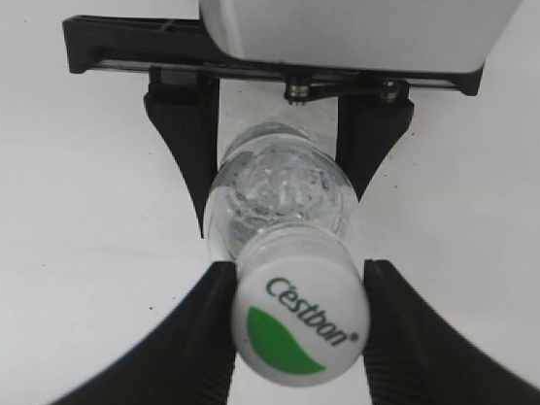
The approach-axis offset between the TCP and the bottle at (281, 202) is 3.8 cm.
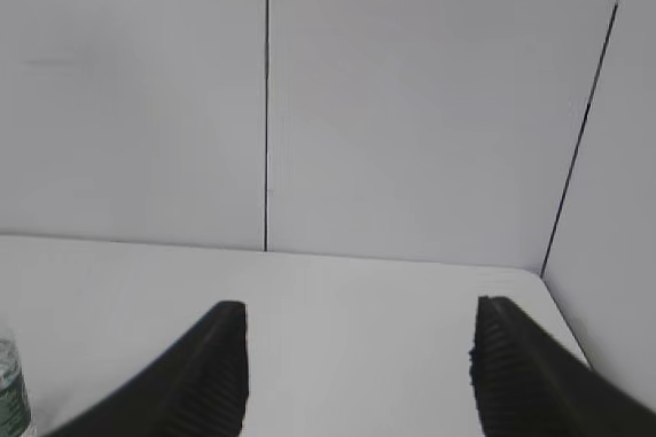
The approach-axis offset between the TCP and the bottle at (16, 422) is 23.5 cm.
